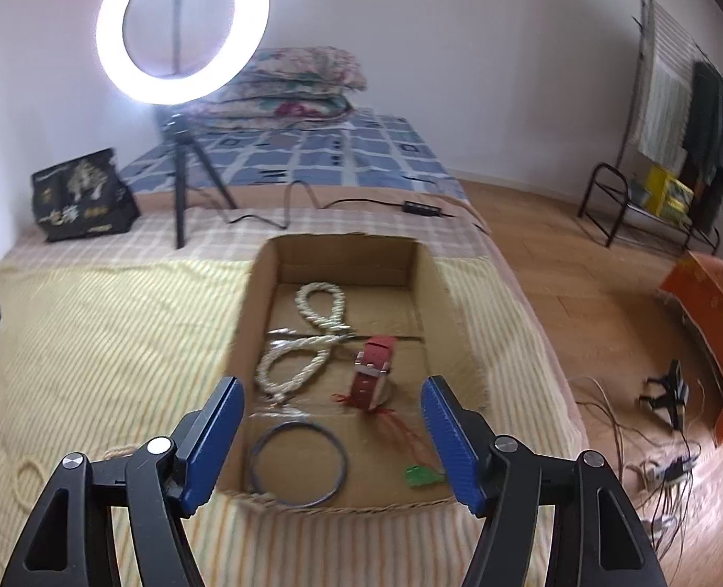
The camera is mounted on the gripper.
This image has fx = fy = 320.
From the camera's point of view, is the black bag at x=82, y=195 or the shallow cardboard box at x=431, y=307 farther away?
black bag

What's the straight distance from the green charm at x=420, y=475 over to the red watch at x=373, y=373? In cm, please. Number only.
8.6

From this vantage point, how far off is the green charm at x=420, y=475? In cm, please. Number only.
20.5

What's the distance to the red watch at x=373, y=373 from the camera position? In cm, please. Number only.
21.7

is pixel x=418, y=434 nearer to camera compared to pixel x=233, y=176
True or false?
True

Range to the black tripod at x=182, y=195? In cm, please. Number only.
40.9

Which is closer to the camera if you compare pixel x=348, y=90 and pixel x=548, y=171?
pixel x=348, y=90

